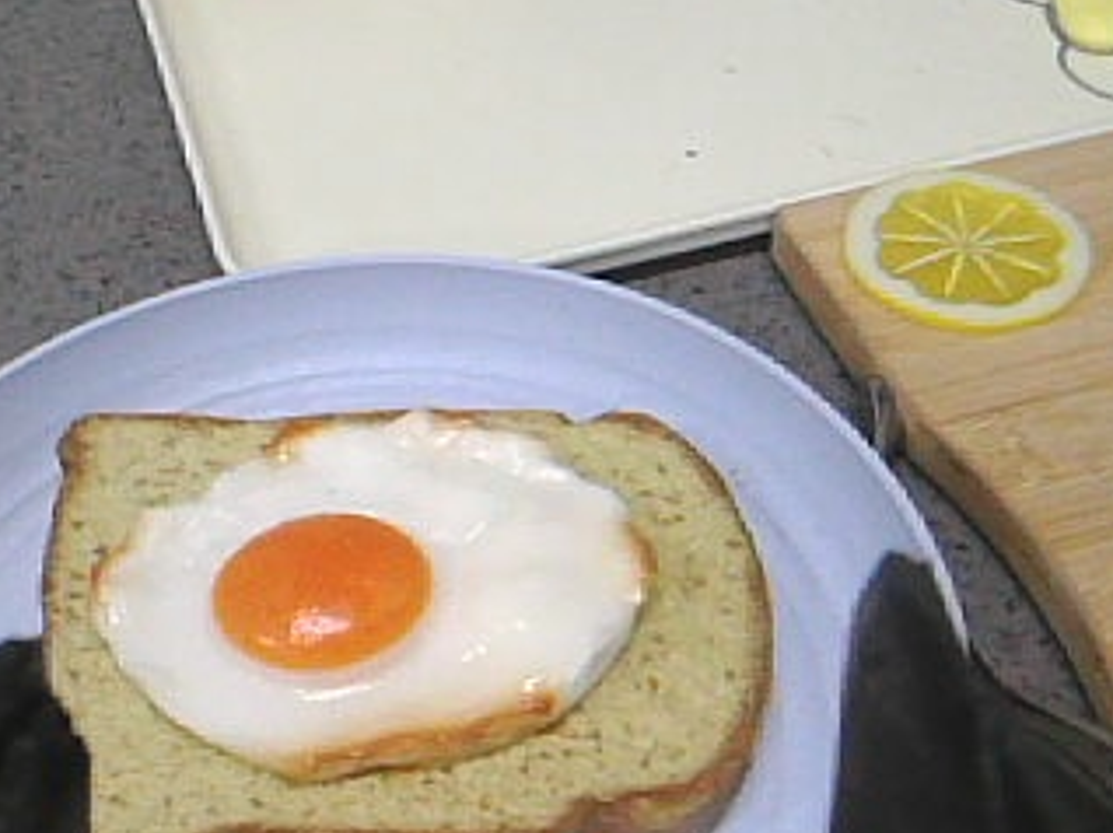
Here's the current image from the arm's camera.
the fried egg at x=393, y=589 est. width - 104 millimeters.
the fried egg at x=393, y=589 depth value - 318 millimeters.
